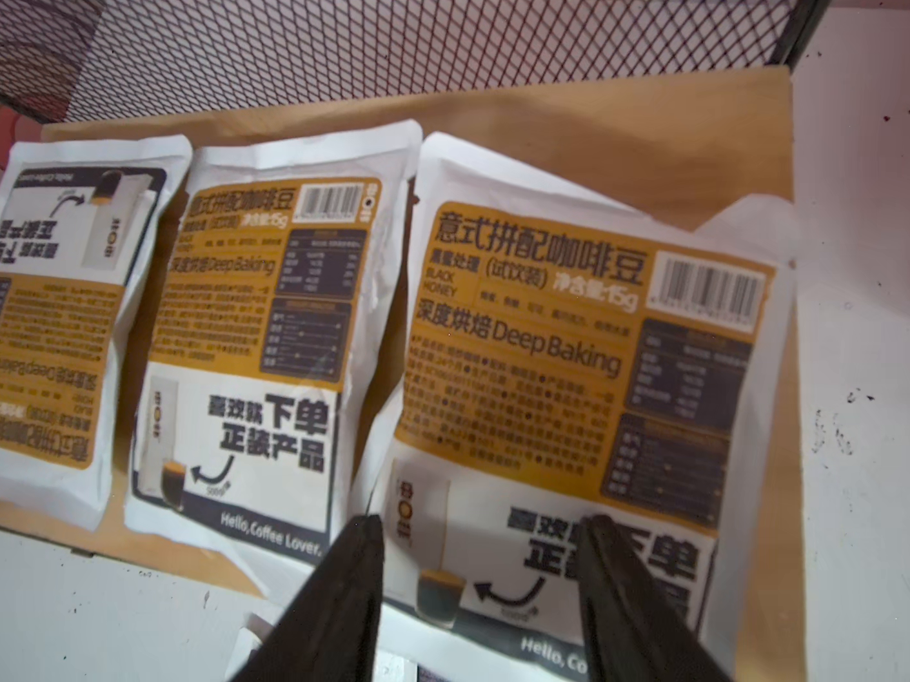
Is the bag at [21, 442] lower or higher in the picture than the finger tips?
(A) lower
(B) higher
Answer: B
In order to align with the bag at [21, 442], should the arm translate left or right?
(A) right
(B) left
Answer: B
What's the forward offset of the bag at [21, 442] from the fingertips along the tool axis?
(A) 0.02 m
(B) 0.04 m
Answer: B
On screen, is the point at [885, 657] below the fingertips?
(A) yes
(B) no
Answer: A
